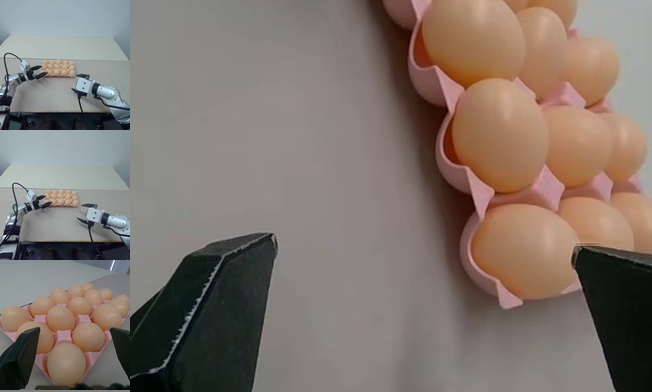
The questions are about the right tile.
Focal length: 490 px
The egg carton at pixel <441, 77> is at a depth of 203 mm.
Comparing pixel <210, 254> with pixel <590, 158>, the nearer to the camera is pixel <210, 254>.
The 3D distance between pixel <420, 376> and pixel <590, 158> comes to 129 mm.
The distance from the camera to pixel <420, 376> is 172 mm.
